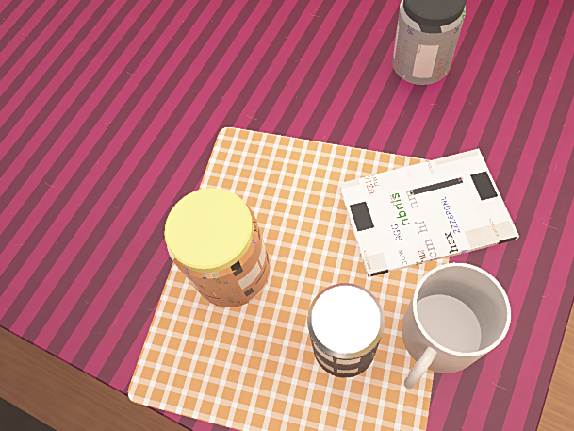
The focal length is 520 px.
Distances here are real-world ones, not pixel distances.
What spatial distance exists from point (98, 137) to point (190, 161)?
5.33 inches

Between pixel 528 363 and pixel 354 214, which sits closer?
pixel 528 363

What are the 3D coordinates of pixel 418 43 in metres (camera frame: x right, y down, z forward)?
(0.155, -0.203, 0.620)

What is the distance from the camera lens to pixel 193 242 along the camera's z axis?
48.0 centimetres

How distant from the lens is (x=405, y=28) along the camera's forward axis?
2.022 feet

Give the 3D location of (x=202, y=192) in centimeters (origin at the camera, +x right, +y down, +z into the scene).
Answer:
(-8.1, -2.2, 50.1)

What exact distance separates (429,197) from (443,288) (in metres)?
0.12

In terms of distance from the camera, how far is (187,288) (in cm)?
59.7

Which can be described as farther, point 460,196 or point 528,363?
point 460,196

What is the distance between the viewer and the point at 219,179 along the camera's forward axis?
654 millimetres

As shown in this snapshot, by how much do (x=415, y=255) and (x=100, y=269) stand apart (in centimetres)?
36.5

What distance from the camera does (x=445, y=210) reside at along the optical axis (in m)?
0.60

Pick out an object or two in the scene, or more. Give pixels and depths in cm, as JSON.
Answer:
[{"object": "jar", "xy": [218, 246], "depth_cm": 47.6}, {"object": "mug", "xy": [453, 320], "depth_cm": 55.0}, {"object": "book", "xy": [426, 212], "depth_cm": 60.0}]

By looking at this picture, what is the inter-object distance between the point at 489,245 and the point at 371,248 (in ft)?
0.43

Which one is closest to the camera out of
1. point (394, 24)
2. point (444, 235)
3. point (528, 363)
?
point (528, 363)

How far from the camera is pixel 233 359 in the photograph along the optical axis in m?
0.56

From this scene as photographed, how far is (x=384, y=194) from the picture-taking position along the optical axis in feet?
2.02

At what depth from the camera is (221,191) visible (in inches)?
19.67
